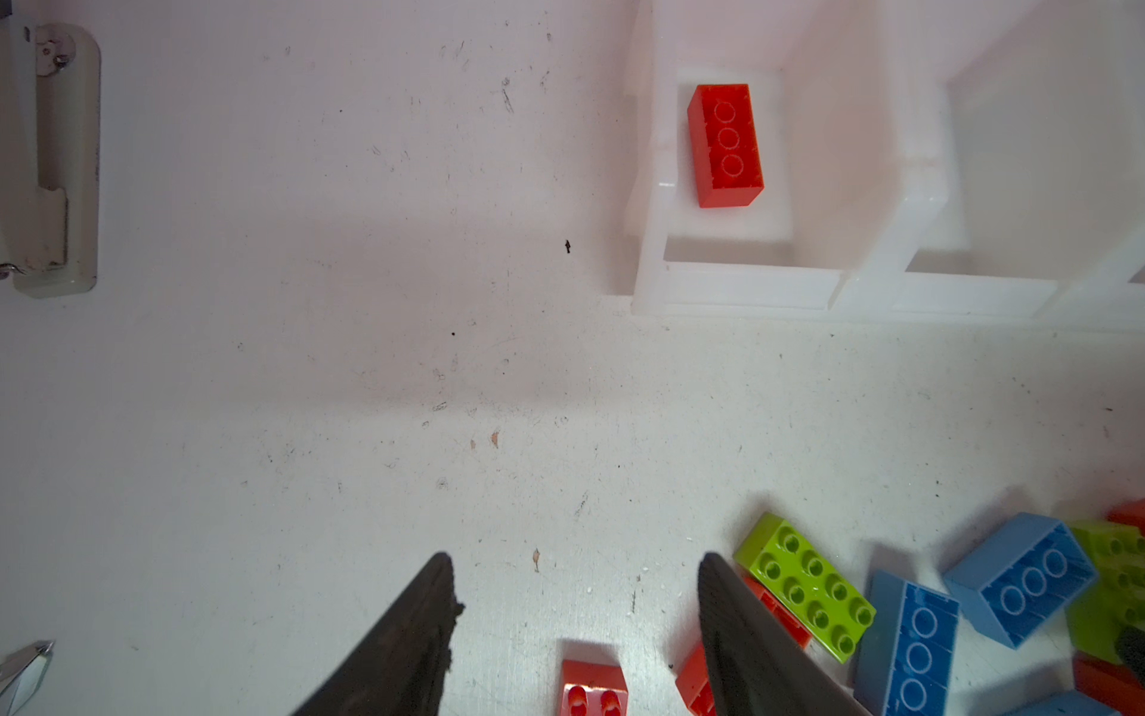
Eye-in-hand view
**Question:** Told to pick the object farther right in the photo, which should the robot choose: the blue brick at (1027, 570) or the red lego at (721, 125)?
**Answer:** the blue brick

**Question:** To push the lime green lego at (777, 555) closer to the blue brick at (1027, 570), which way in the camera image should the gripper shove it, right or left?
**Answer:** right

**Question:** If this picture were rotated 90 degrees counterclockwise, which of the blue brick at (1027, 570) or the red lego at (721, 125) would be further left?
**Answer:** the red lego

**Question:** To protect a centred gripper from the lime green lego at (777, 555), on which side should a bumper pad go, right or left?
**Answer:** right

